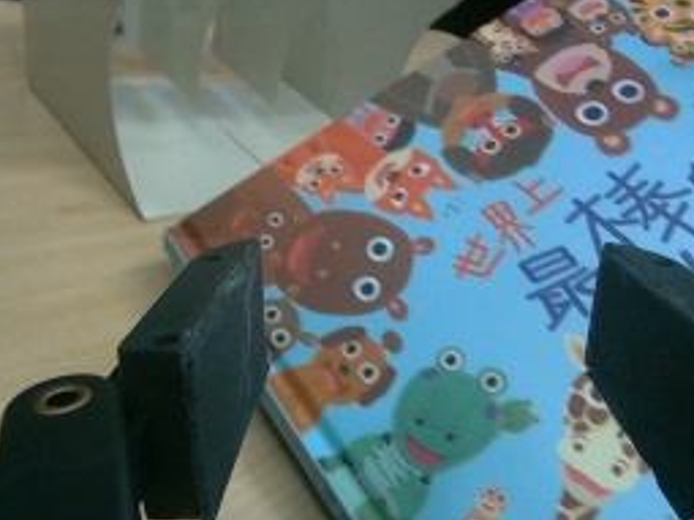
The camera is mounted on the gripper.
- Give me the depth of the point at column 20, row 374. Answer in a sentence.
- From the lens, the point at column 20, row 374 is about 19.7 cm away.
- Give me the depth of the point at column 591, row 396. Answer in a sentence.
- From the lens, the point at column 591, row 396 is about 17.4 cm away.
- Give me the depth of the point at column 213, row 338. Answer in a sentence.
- From the lens, the point at column 213, row 338 is about 7.6 cm away.
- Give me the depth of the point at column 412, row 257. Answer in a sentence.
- From the lens, the point at column 412, row 257 is about 20.5 cm away.
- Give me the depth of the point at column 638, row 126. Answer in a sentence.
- From the lens, the point at column 638, row 126 is about 21.7 cm away.
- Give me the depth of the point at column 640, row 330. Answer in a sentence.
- From the lens, the point at column 640, row 330 is about 8.6 cm away.
